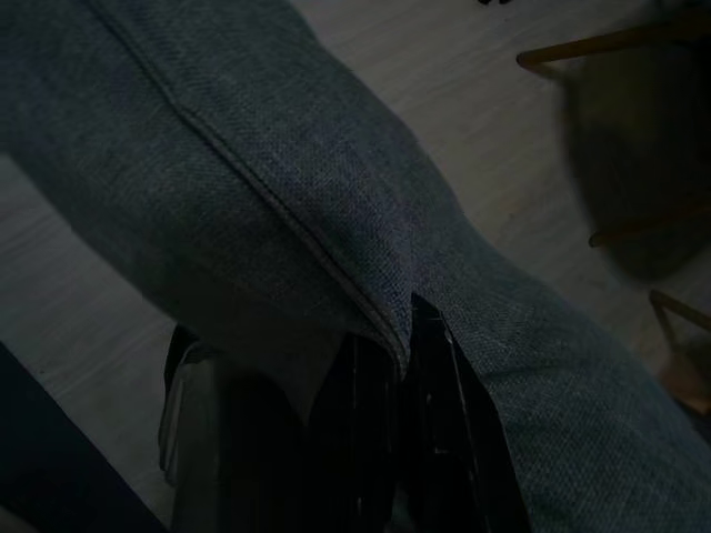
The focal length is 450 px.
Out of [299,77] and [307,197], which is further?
[299,77]

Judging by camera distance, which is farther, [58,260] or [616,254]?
[616,254]

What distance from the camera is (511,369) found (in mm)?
108

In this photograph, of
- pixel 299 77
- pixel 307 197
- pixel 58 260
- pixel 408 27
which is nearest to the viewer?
pixel 307 197

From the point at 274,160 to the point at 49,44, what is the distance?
62 mm

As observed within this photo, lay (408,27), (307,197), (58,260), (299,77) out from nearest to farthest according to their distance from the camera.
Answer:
(307,197) → (299,77) → (58,260) → (408,27)

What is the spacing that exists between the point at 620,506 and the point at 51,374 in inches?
23.92

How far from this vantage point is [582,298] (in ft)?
2.841

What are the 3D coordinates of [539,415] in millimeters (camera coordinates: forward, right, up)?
(101, 40, -34)

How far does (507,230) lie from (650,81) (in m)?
0.475

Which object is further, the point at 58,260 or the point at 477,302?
the point at 58,260

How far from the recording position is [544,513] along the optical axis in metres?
0.089

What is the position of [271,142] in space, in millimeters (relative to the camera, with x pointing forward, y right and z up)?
(86, -17, 23)

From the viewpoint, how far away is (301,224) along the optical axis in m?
0.079

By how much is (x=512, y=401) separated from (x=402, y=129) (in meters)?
0.072

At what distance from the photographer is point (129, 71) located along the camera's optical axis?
9.7 centimetres

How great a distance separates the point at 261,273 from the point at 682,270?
1.137m

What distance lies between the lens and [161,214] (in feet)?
0.301

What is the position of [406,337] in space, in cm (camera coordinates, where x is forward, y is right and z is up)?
(8.1, 0.8, -1.3)

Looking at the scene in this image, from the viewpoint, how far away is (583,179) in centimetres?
86.8

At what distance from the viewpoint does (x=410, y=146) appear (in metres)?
0.119

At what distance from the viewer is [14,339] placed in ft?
1.692

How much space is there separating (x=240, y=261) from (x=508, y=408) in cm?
6.6
